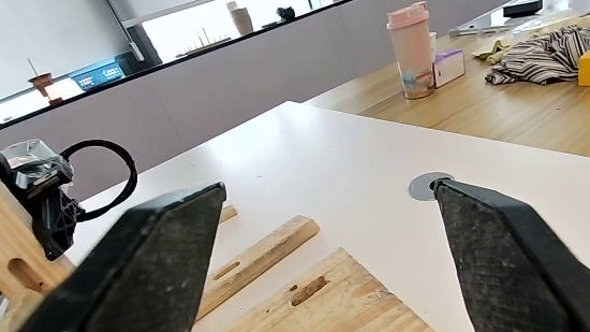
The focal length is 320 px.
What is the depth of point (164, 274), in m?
0.068
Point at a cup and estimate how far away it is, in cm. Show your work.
Location: (408, 24)
Edges: (406, 7), (413, 98)
Size in the image = √((413 − 406)² + (98 − 7)²) = 91 px
Real size ≈ 17.6 cm
Distance = focal length × real size ÷ size in the image = 320 × 17.6 ÷ 91 = 61.9 cm
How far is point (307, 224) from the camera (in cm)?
39.9
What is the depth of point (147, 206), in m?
0.072
